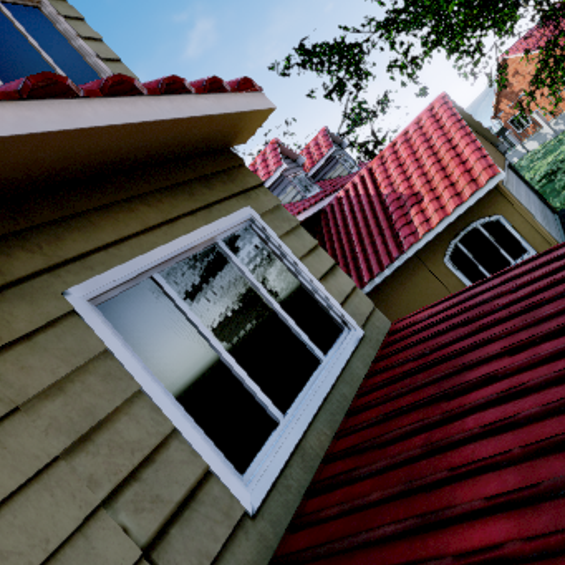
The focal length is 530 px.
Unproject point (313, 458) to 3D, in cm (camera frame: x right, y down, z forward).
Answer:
(19, 97, 316)

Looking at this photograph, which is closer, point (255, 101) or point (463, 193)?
point (255, 101)

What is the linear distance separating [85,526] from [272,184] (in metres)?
18.4

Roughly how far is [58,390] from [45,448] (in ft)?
0.86

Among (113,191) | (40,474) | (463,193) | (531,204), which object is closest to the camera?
(40,474)

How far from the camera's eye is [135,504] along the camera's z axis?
2.35 meters

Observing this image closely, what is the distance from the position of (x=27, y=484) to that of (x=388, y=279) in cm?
1387

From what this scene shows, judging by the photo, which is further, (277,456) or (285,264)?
(285,264)

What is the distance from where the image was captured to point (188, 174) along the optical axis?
4.06 m

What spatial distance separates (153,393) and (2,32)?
113 inches

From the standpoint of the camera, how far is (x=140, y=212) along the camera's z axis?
3.44 metres

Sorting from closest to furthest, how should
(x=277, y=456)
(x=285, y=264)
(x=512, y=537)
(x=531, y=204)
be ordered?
(x=512, y=537) → (x=277, y=456) → (x=285, y=264) → (x=531, y=204)

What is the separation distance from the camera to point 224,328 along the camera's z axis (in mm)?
3398

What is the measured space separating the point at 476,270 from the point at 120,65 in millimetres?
12044

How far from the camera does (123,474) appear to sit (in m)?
2.37

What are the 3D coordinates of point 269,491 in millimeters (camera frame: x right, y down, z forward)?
(-54, 1018, 2831)

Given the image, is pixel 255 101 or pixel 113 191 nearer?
pixel 113 191

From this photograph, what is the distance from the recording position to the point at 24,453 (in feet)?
7.14

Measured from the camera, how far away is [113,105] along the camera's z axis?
3.05 metres

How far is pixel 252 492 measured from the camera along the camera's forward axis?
108 inches

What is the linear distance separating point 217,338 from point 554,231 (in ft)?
48.5

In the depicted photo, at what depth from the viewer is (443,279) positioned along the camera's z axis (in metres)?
14.7

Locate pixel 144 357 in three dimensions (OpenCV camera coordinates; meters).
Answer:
(-0.70, 0.36, 2.88)
